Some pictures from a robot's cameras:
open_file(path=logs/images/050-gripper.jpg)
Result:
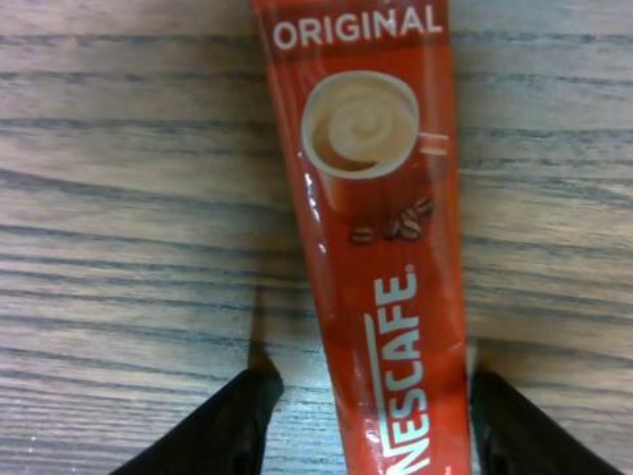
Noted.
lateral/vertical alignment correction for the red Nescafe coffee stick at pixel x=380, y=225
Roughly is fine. 0.00m to the right; 0.04m up
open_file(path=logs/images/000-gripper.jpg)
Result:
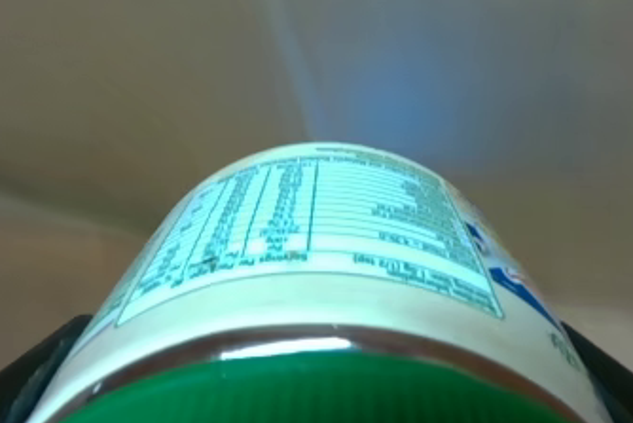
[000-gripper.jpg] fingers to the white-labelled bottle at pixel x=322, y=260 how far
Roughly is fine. 0.03m
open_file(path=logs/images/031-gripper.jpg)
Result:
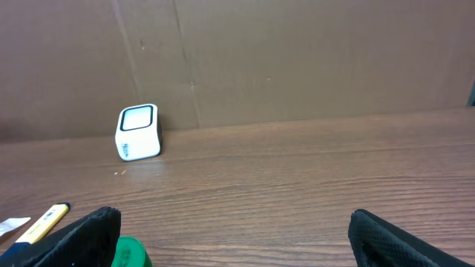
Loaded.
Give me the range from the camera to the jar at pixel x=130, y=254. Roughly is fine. 0.21m
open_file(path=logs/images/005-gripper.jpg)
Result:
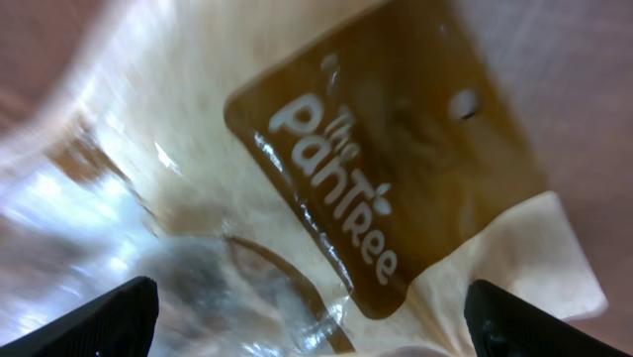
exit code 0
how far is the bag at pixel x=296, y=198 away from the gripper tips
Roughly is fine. 0.03m
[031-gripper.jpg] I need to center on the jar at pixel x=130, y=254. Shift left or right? left
